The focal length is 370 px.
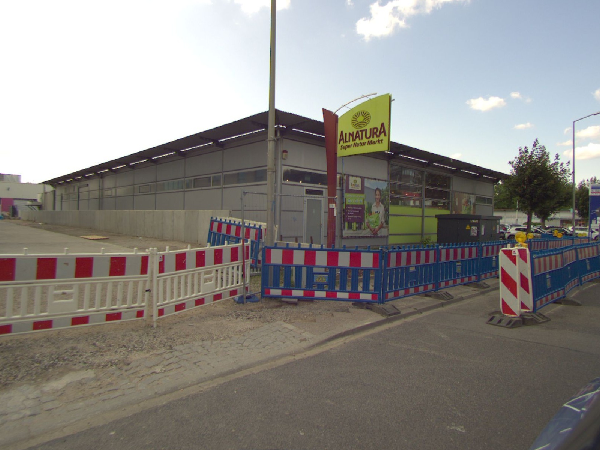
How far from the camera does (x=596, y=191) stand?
4245 cm

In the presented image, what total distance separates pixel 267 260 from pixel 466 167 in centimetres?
2157

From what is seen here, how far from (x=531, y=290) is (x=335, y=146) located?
25.8 feet

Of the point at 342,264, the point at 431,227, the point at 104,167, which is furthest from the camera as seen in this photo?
the point at 104,167

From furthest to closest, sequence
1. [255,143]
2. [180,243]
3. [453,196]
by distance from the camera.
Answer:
[453,196], [255,143], [180,243]

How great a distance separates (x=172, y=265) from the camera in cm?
528

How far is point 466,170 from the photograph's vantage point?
25.5 metres

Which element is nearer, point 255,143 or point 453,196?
point 255,143

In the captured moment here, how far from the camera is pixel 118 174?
27169 mm

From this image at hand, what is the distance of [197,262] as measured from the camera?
18.7 ft

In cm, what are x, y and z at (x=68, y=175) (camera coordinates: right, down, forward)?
(-2165, -445, 3347)

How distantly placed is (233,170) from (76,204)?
27.1 m

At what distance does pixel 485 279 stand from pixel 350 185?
25.5 feet

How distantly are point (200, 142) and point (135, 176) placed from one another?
9.75 metres

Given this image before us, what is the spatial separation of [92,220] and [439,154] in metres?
20.8

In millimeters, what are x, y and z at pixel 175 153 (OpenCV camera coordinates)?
(-6798, -3736, 19811)

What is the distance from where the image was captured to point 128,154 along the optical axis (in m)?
21.2

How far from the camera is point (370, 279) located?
9901 mm

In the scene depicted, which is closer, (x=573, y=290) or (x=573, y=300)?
(x=573, y=300)

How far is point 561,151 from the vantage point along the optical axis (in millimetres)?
25446

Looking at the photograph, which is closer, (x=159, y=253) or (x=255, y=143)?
(x=159, y=253)

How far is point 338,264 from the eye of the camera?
21.9ft

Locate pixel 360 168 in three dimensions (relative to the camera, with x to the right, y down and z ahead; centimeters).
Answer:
(287, -256, 1785)
